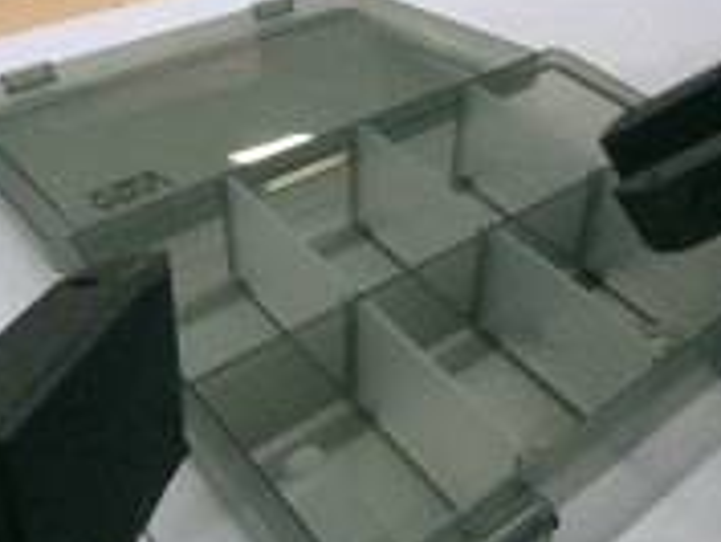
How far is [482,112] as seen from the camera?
0.307m

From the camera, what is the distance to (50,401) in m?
0.073

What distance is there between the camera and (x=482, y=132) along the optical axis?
311 mm

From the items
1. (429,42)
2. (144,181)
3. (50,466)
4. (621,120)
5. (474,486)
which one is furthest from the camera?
(429,42)

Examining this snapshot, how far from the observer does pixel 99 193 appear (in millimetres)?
315

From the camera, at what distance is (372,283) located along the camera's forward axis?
0.293 metres

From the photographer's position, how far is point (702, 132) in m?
0.231

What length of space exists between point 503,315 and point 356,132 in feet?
0.251

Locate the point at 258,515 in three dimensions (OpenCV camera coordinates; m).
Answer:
(-0.021, 0.052, 0.194)

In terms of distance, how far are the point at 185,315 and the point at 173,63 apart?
154mm

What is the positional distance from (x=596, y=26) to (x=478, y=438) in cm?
29.9

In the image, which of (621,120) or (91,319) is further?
(621,120)

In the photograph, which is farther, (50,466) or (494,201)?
(494,201)

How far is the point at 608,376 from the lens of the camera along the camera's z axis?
0.772 feet

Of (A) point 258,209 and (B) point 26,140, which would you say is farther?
(B) point 26,140

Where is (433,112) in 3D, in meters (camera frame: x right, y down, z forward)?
(0.026, -0.056, 0.307)

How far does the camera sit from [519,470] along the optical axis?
18.9 centimetres

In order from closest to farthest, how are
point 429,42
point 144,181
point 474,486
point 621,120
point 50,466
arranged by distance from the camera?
point 50,466
point 474,486
point 621,120
point 144,181
point 429,42

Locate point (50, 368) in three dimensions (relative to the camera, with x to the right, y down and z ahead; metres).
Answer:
(-0.025, 0.008, 0.076)

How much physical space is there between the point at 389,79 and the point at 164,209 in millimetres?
156

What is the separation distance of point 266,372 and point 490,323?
0.080 m

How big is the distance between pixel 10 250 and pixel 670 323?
0.214m

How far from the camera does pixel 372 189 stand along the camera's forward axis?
0.293 m
